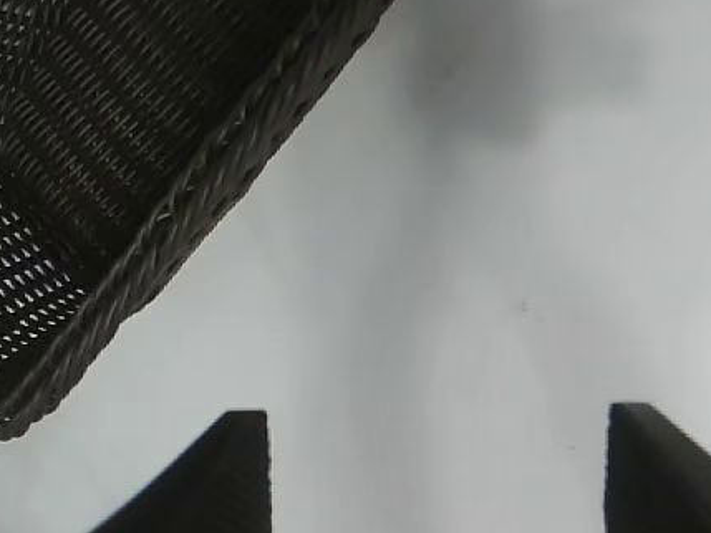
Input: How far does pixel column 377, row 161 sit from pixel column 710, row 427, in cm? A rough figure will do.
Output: Looks like 16 centimetres.
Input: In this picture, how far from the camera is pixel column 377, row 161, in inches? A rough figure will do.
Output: It's 13 inches away.
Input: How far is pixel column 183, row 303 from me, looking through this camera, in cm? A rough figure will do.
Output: It's 38 centimetres away.
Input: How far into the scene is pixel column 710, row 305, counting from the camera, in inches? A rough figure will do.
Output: Approximately 11 inches.
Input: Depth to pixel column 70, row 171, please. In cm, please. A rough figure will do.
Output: 38 centimetres, roughly.
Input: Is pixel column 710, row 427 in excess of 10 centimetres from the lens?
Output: yes
